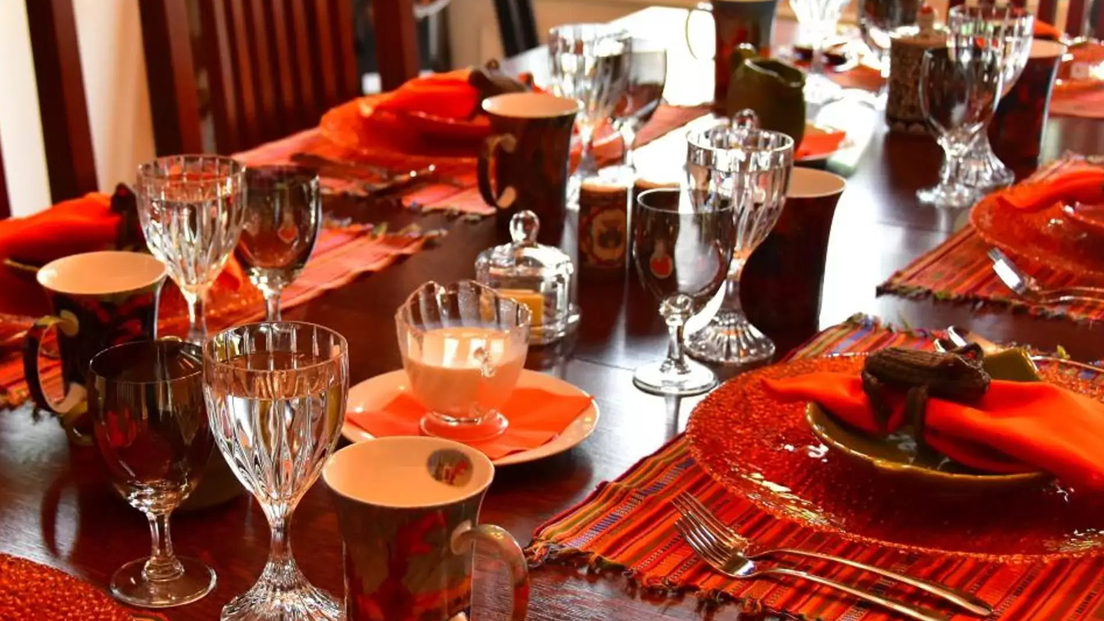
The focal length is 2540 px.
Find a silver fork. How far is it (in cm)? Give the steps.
Position in the image: (754, 552)
Edge pixels: (677, 507), (988, 608)
Apparent size = sqrt((988 - 677)**2 + (608 - 507)**2) = 327 px
Actual size ~ 18.2 cm
Depth = focal length * actual size / apparent size = 2540 * 18.2 / 327 = 141.4 cm
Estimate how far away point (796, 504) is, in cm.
142.3
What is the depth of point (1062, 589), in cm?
134.8
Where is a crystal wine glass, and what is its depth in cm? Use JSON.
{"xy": [277, 461], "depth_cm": 131.1}
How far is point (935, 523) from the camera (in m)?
1.404
